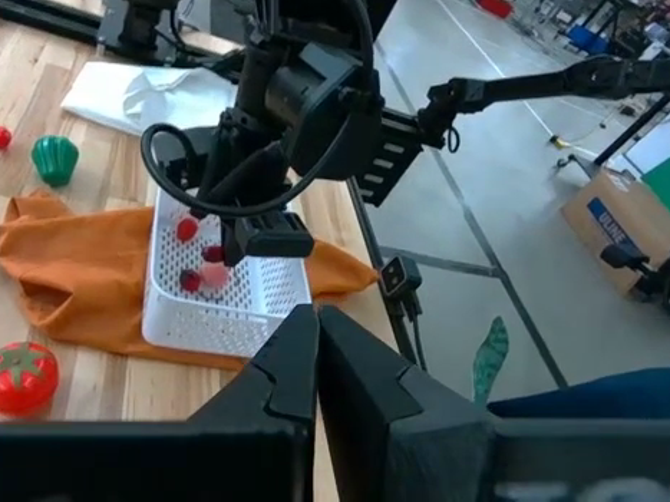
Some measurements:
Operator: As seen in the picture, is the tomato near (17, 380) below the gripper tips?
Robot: yes
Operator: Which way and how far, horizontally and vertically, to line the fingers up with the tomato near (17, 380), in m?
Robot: 0.203 to the left; 0.151 down
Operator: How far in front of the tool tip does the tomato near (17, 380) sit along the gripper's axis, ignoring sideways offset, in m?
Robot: 0.187
